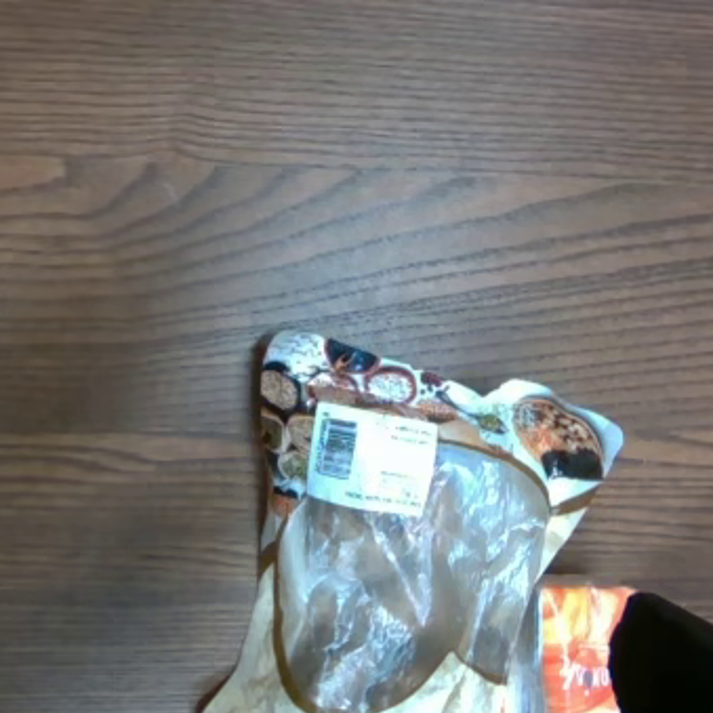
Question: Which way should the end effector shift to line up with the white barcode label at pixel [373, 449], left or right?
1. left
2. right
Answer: 2

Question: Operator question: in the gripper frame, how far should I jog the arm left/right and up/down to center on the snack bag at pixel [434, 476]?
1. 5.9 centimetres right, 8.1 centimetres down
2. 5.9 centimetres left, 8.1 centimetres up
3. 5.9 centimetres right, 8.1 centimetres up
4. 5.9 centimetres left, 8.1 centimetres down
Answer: 1

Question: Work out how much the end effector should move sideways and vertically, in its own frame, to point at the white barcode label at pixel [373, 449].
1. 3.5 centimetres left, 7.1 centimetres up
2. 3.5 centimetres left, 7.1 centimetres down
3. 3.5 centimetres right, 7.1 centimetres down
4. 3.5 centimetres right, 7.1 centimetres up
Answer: 3

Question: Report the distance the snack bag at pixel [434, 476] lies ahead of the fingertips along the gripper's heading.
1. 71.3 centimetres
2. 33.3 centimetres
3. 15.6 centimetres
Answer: 3

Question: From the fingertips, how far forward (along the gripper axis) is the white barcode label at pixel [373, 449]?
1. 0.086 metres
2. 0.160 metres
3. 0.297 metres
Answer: 2

